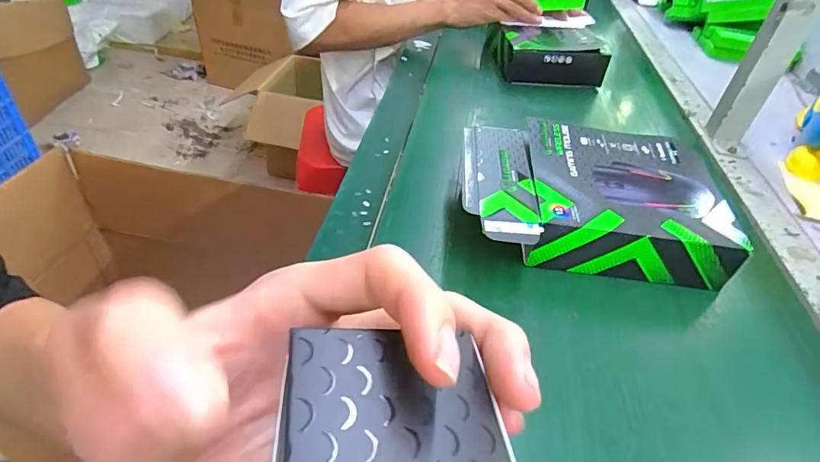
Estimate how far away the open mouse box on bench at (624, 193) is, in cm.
45.3
